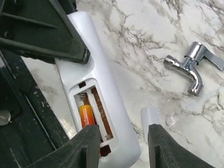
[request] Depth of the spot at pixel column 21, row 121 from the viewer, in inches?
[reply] 18.0
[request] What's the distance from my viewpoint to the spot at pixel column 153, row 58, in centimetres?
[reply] 44.2
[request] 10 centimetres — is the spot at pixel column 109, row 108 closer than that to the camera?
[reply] no
